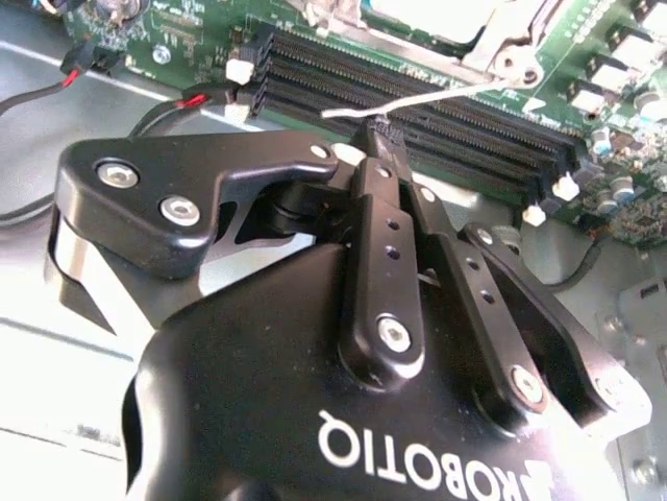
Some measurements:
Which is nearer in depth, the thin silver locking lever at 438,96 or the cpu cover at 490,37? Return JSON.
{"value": "cpu cover"}
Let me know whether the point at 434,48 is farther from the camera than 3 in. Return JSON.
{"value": true}
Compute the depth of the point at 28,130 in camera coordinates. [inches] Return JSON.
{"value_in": 6.6}
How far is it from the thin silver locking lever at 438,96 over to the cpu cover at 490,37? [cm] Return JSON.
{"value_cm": 3.1}
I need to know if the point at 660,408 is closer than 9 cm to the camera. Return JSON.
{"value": false}
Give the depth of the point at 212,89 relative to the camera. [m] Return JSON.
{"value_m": 0.169}
